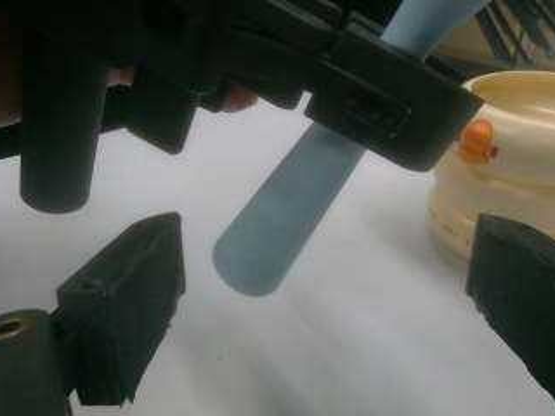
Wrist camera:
1. Depth reading at pixel (509, 210)? Round it. Don't use digits.
twenty centimetres
2. Depth reading at pixel (337, 342)? Round it. Don't use digits.
twenty centimetres
3. Depth reading at pixel (521, 120)? Round it. Don't use digits.
eighteen centimetres
4. Depth reading at pixel (45, 304)? Round it. Don't use digits.
twenty-four centimetres
5. Depth reading at pixel (529, 253)? Round it. Don't use digits.
nine centimetres
6. Depth reading at pixel (491, 247)? Round it. Don't use digits.
ten centimetres
